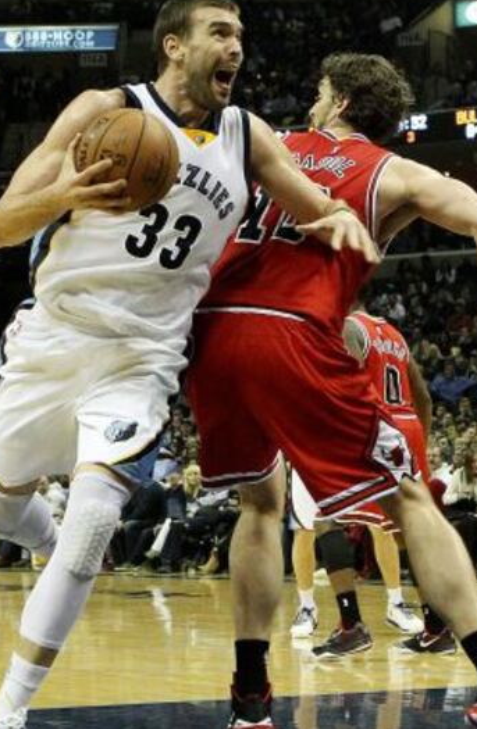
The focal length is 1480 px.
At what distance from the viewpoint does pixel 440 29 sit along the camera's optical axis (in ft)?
91.7

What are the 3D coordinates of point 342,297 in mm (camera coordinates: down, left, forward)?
(-181, -283, 4019)

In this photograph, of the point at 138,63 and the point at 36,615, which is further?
the point at 138,63

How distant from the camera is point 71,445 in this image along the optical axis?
11.8ft

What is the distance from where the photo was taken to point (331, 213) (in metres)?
3.70

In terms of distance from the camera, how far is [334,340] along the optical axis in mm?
3916

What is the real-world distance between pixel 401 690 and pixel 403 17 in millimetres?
24314

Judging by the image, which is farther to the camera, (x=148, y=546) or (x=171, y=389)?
(x=148, y=546)

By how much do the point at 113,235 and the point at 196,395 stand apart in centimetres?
58

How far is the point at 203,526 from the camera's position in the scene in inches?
555

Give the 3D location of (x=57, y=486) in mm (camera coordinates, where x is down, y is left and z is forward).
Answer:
(1304, 1927, 15798)

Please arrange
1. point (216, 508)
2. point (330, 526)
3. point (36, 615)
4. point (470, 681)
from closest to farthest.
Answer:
point (36, 615), point (470, 681), point (330, 526), point (216, 508)

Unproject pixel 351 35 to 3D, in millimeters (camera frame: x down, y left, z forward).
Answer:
(-6209, -2122, 27936)

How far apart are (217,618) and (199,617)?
0.17 meters

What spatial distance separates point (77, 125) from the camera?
11.4ft

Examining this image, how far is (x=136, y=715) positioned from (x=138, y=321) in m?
1.35

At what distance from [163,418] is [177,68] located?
2.97ft

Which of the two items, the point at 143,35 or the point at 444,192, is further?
the point at 143,35

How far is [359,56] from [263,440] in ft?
3.89

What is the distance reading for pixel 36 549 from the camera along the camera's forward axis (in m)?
3.92

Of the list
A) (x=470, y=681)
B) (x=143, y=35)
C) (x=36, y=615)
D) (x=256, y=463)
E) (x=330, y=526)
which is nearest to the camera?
(x=36, y=615)

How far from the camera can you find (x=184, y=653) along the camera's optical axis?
6614 millimetres

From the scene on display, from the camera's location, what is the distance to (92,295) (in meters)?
3.56
